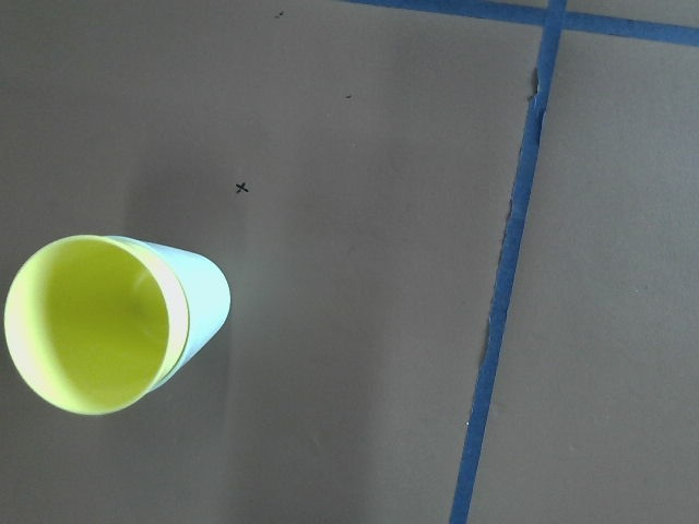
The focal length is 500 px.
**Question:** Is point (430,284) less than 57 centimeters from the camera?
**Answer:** yes

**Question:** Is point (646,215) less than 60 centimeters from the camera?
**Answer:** yes

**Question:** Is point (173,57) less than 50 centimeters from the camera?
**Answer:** yes

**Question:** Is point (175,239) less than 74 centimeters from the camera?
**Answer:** yes

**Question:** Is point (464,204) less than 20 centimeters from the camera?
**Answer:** no

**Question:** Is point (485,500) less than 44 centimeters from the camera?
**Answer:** yes

